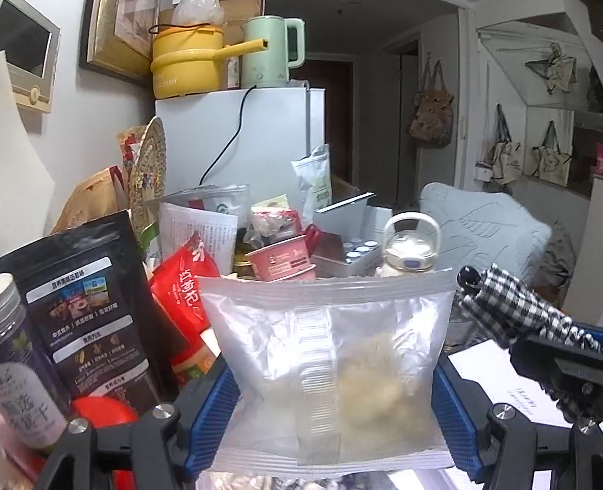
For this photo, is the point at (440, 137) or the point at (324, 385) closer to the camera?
The point at (324, 385).
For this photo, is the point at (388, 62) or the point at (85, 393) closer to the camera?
The point at (85, 393).
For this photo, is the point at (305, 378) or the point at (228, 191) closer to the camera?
The point at (305, 378).
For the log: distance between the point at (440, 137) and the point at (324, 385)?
223.9 cm.
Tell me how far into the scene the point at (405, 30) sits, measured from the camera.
216.9 cm.
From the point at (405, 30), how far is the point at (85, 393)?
300.8 cm.
